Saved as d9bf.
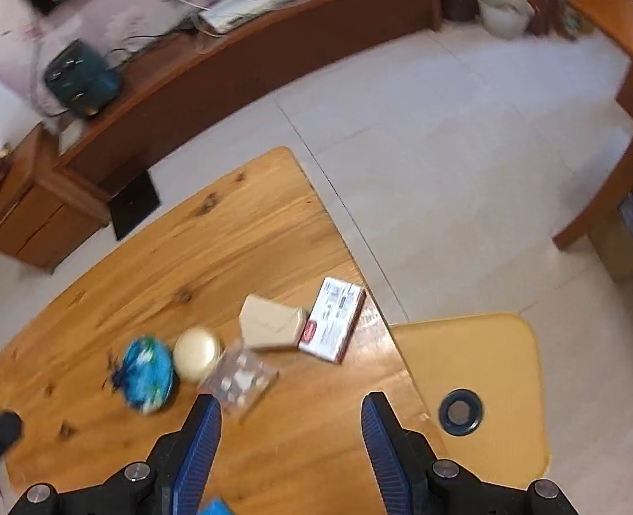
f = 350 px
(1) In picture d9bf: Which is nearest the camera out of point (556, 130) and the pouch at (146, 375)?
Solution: Pretty sure it's the pouch at (146, 375).
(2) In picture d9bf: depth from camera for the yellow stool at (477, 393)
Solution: I'd say 43.8 centimeters.
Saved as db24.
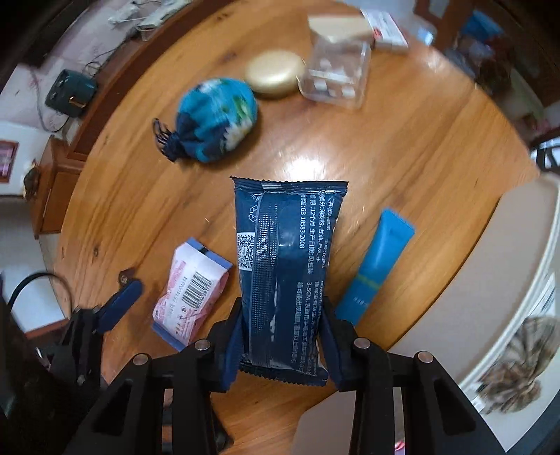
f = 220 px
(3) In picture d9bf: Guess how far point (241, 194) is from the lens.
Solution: 38.3 centimeters, roughly.
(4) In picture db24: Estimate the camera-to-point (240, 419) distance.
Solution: Maybe 17.1 centimeters.
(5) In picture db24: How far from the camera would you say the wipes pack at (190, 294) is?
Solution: 15.1 centimeters or so.
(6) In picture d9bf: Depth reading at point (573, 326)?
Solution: Around 80.5 centimeters.
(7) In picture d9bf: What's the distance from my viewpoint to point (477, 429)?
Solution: I'd estimate 41.8 centimeters.
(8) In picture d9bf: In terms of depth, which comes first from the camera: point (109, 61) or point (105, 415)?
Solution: Should be point (105, 415).
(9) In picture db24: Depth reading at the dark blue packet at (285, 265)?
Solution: Roughly 9.8 centimeters.
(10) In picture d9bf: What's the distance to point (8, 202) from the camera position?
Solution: I'd say 93.2 centimeters.
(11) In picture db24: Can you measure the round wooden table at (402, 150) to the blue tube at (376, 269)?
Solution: roughly 9.2 centimeters
